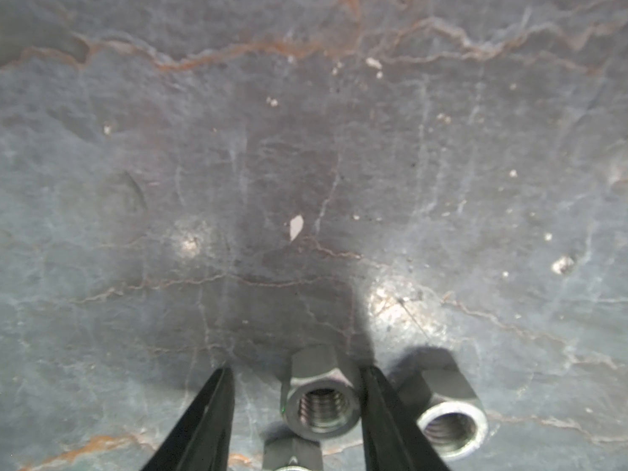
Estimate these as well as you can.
the silver nut seen at (322, 402) distance to camera: 9.7 centimeters
estimated depth of point (312, 134): 7.2 centimeters
depth of point (123, 153): 6.9 centimeters
point (17, 343) distance from lens: 8.6 centimeters
point (403, 137) depth: 7.4 centimeters
point (190, 291) depth: 8.4 centimeters
point (362, 83) range from camera: 6.9 centimeters
